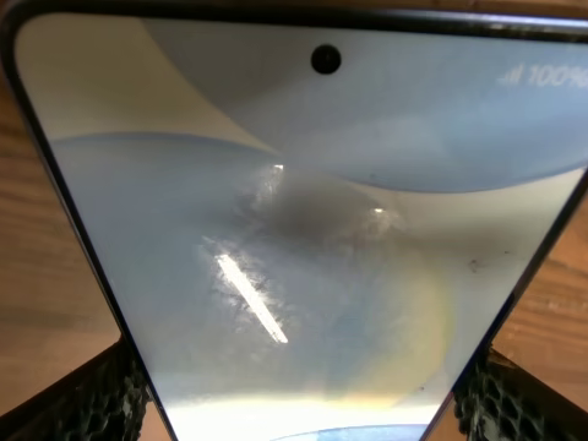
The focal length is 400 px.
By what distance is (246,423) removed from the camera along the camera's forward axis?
0.101 meters

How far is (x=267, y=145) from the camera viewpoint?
0.055 m

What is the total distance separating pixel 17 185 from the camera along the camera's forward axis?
0.303 ft

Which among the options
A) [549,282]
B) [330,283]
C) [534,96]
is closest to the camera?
[534,96]

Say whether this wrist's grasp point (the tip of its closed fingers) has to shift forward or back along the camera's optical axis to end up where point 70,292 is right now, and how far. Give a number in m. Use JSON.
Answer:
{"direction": "forward", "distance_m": 0.021}

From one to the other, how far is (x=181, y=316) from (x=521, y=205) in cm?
6.3

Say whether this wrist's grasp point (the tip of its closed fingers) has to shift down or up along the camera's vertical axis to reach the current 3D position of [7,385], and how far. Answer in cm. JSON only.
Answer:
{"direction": "down", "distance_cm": 2.4}

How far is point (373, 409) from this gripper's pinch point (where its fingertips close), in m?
0.021

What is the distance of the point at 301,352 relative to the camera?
0.084 metres

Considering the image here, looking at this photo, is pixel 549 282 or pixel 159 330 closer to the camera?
pixel 159 330

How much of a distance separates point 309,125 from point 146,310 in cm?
4.8

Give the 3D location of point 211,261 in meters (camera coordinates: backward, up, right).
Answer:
(-0.069, -0.007, -0.014)

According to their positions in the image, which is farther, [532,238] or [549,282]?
[549,282]

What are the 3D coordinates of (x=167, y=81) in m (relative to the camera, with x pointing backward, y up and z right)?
(-0.050, 0.017, -0.016)

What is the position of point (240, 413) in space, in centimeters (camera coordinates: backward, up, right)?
(-9.8, -4.8, -1.3)

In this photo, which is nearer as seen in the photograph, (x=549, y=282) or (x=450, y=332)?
(x=450, y=332)

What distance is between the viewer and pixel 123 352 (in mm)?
84

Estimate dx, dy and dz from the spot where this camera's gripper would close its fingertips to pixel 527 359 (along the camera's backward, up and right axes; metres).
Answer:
(-0.081, -0.030, 0.104)

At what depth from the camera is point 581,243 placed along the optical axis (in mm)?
128

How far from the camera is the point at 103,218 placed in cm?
6.4

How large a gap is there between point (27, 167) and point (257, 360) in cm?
6.6

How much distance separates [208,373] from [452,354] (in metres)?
0.053

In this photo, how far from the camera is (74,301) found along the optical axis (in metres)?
0.119

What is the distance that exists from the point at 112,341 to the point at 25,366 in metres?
0.032

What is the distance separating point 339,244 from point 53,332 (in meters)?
0.107

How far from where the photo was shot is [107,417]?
0.258 ft

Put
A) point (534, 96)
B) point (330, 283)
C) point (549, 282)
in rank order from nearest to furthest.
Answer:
point (534, 96) → point (330, 283) → point (549, 282)
